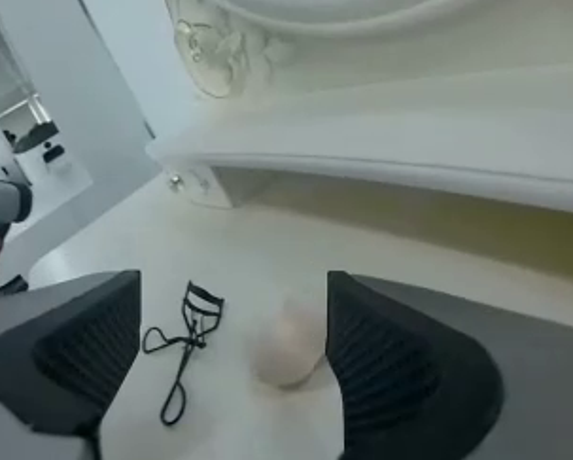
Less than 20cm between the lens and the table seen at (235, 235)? No
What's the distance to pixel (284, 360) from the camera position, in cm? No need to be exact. The depth is 19cm.
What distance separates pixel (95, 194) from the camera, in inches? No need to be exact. I'd estimate 31in.
